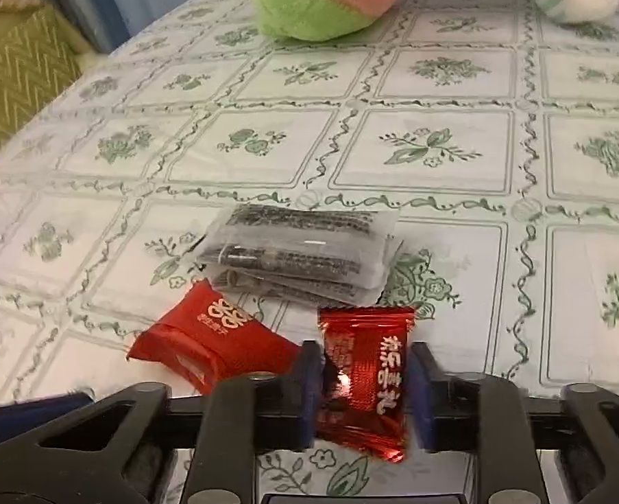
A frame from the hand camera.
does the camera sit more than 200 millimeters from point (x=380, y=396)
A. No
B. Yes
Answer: A
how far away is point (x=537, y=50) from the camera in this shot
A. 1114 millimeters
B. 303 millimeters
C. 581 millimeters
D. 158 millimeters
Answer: B
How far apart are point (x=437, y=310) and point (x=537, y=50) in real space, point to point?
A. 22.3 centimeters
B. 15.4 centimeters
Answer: A
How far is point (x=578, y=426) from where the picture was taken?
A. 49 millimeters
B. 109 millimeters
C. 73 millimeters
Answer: C
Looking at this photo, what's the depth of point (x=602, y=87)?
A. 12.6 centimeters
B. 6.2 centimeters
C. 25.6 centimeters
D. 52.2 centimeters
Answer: C
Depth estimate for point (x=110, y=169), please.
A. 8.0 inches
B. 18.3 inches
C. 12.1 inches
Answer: C
